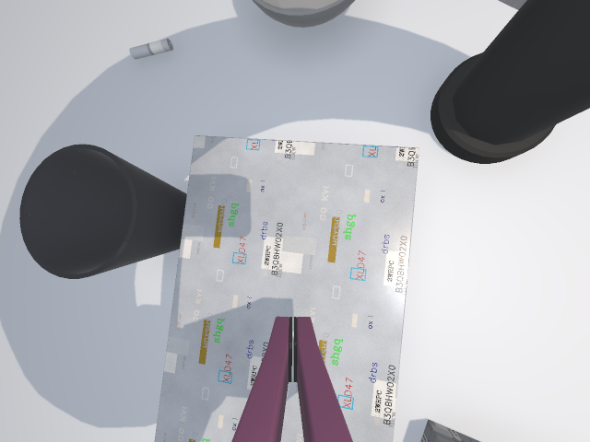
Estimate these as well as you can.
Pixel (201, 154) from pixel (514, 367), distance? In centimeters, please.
31

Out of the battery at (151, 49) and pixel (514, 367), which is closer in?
pixel (514, 367)

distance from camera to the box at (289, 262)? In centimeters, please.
18

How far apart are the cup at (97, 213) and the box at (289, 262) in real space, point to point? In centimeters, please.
17

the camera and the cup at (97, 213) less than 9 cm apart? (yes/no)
no

